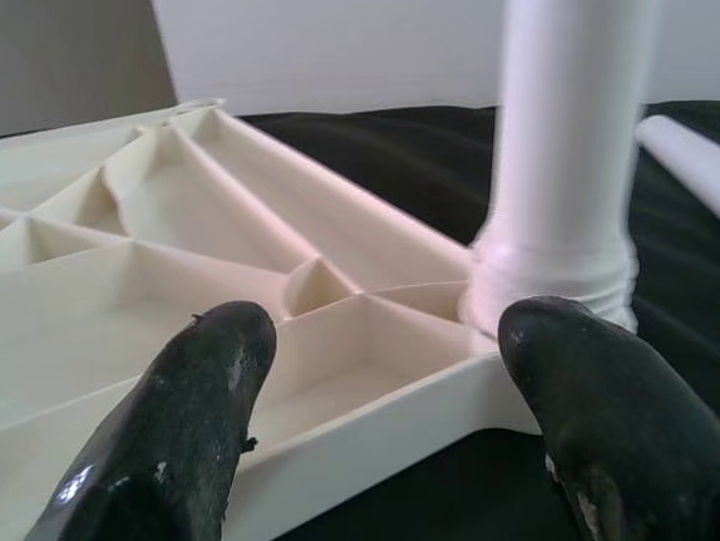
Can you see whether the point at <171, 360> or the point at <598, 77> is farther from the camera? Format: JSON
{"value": "point at <598, 77>"}
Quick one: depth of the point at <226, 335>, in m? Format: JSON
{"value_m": 0.080}
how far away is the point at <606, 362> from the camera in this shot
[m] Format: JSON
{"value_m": 0.072}
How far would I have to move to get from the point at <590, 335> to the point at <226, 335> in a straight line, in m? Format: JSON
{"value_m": 0.057}
